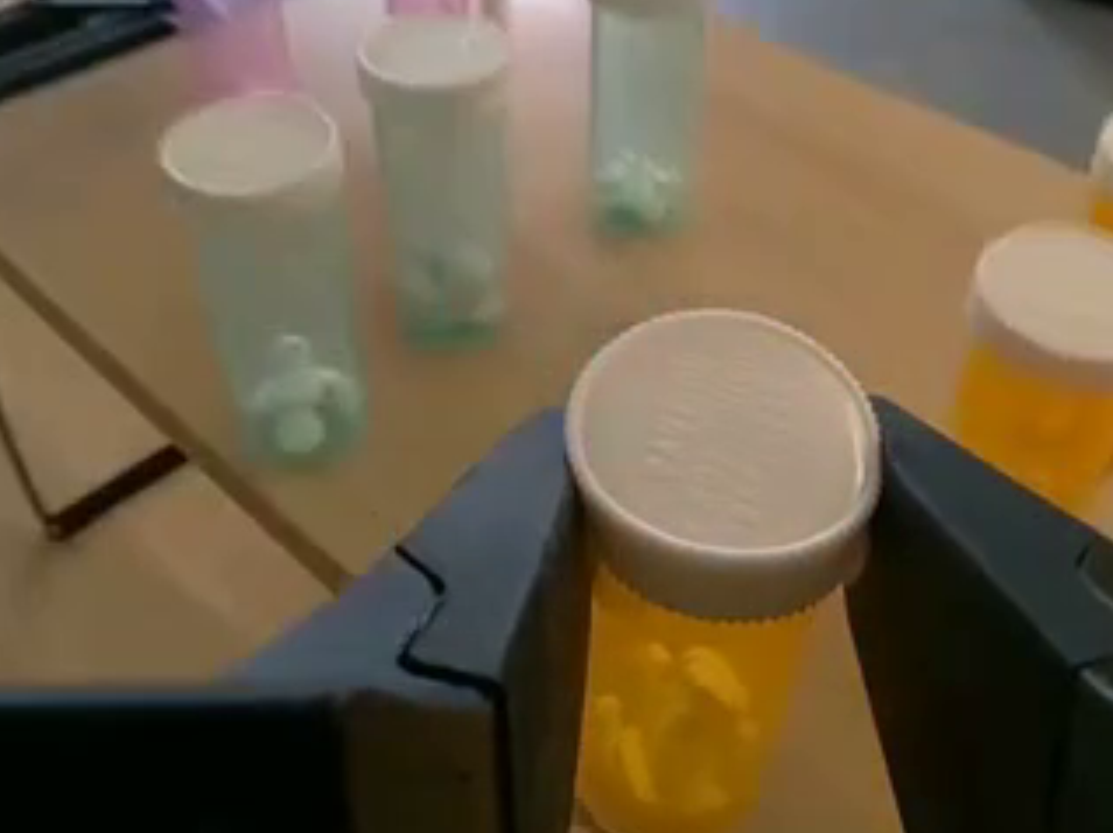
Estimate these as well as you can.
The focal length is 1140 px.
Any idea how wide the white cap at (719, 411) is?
Maybe 2.5 centimeters.
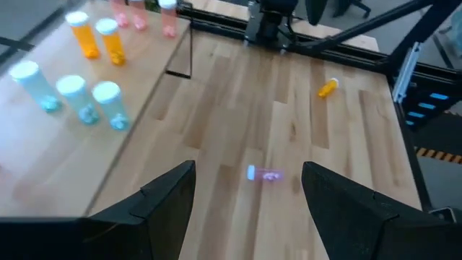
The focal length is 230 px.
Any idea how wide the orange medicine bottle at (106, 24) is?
Maybe 2.4 centimeters.
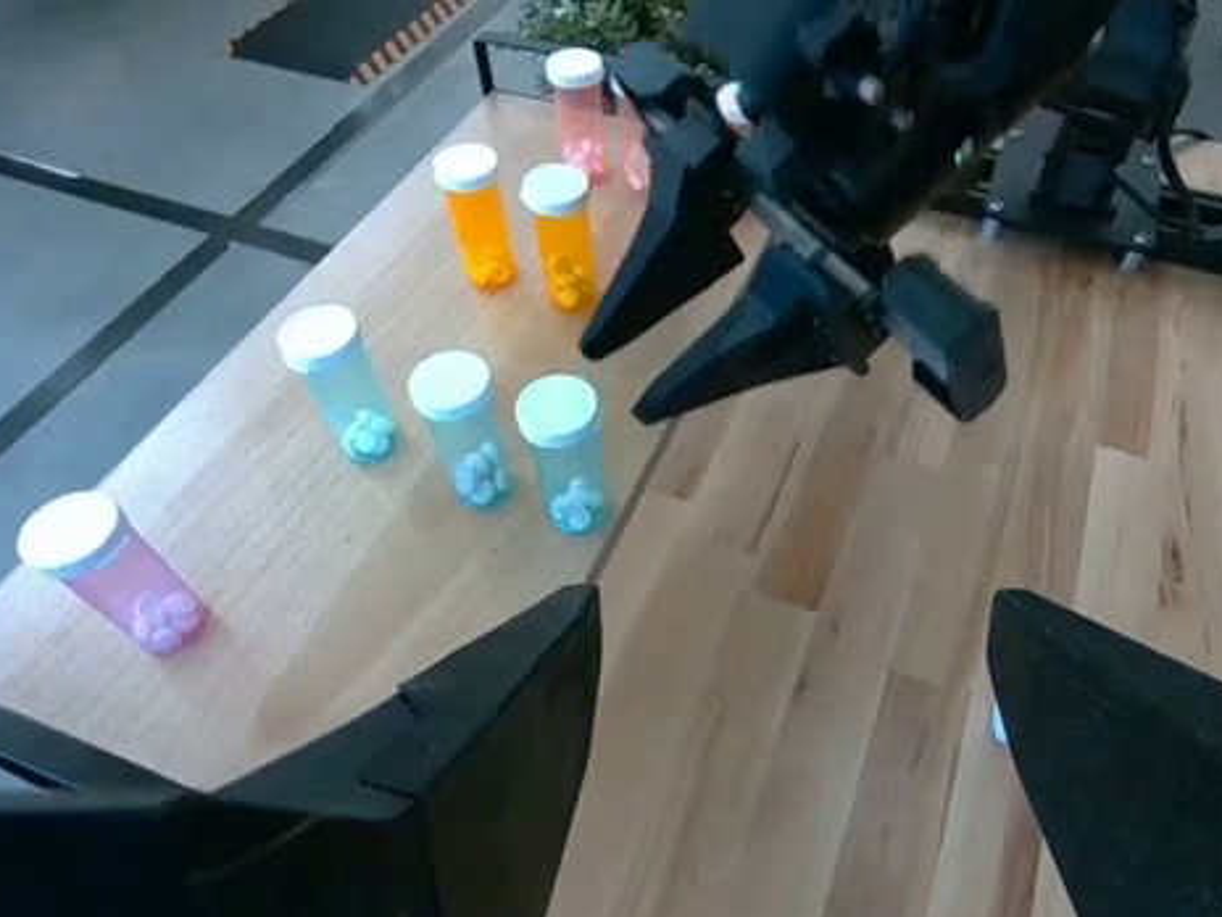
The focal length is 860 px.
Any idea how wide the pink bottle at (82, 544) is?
Maybe 2.4 centimeters.
